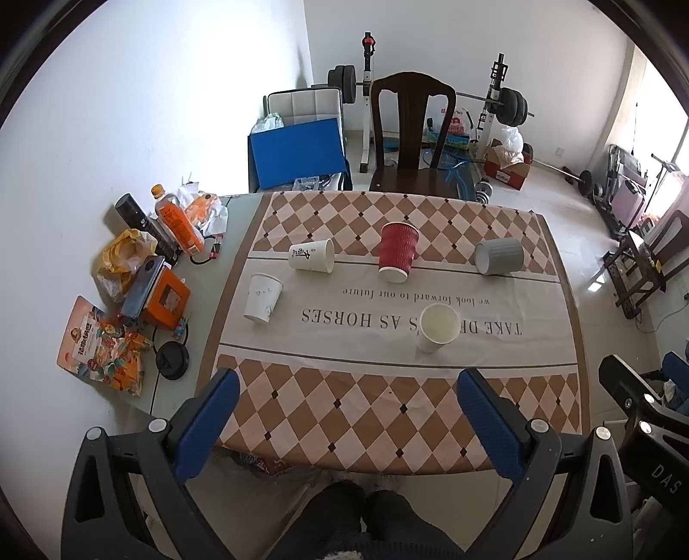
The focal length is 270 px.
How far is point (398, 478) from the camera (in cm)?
89.1
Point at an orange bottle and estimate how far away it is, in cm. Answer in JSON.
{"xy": [173, 216], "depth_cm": 51.9}
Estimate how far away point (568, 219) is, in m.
1.640
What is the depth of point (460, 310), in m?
0.531
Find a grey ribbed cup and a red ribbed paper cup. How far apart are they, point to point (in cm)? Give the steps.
Grey ribbed cup: at (494, 255), depth ≈ 51.2 cm
Red ribbed paper cup: at (398, 236), depth ≈ 53.9 cm
Gap across the image ≈ 21.8 cm
Depth gap = 53.9 − 51.2 = 2.7 cm
Distance = √(gap across the image² + depth gap²) = √(21.8² + 2.7²) = 22.0 cm
